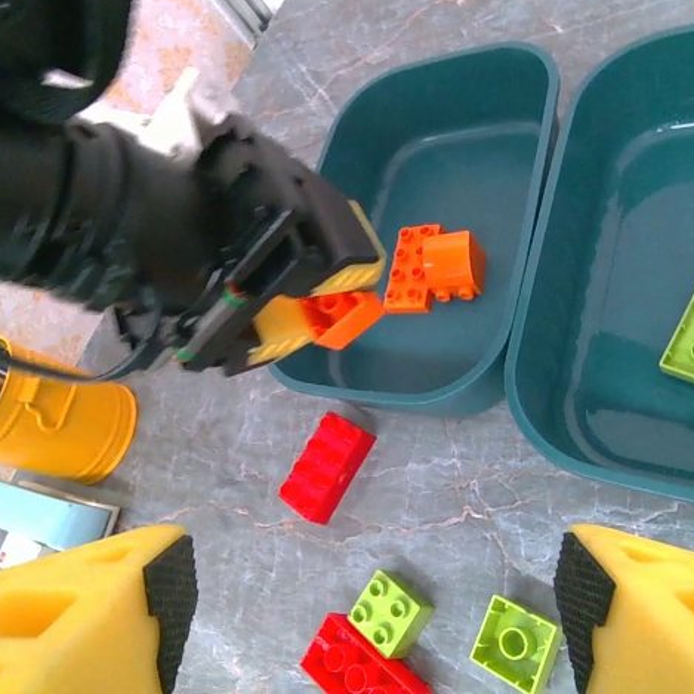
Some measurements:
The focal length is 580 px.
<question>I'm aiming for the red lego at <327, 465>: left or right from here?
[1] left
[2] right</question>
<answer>1</answer>
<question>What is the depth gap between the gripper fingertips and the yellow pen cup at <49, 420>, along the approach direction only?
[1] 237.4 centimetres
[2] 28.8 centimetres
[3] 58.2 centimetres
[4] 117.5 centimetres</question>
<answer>2</answer>
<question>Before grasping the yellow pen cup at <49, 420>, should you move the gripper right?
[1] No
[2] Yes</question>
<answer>1</answer>
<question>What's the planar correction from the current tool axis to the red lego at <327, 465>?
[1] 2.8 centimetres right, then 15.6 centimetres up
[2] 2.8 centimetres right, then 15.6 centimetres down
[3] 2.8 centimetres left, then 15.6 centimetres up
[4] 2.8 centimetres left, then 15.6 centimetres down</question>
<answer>4</answer>
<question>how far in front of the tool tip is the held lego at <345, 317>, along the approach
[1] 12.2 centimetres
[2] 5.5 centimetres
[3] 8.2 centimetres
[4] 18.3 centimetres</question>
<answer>4</answer>
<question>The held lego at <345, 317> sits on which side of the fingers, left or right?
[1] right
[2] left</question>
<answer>2</answer>
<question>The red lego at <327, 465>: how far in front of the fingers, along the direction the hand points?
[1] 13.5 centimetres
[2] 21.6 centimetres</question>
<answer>2</answer>
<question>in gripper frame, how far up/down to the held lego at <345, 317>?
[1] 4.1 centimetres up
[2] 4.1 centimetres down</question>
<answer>2</answer>
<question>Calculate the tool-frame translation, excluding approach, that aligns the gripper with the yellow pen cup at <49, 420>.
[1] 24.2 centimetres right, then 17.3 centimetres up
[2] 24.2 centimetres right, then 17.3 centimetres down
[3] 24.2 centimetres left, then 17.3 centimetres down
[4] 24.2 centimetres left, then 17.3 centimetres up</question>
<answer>3</answer>
